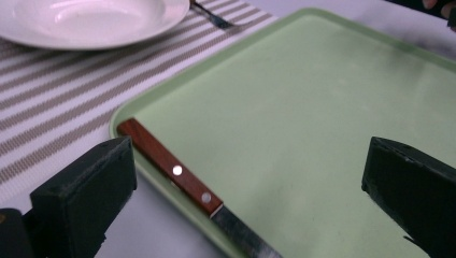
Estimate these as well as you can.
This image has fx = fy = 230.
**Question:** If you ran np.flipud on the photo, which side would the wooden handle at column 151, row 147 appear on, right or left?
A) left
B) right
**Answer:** A)

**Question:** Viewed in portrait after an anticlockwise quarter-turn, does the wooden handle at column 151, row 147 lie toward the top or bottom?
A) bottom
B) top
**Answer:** A)

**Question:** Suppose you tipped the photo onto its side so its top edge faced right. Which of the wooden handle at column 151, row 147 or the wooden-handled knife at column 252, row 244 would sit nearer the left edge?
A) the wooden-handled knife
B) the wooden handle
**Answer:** A)

